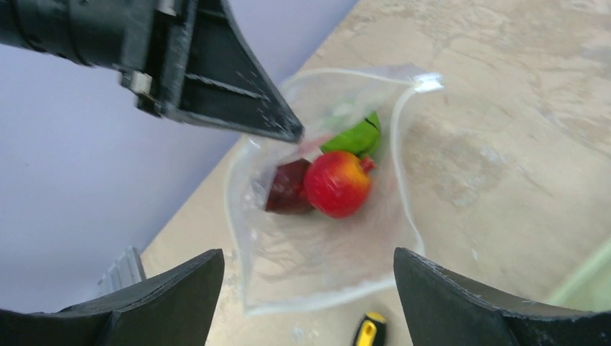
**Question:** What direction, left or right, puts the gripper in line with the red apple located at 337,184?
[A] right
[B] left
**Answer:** A

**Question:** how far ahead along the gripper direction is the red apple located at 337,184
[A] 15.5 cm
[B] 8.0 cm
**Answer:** A

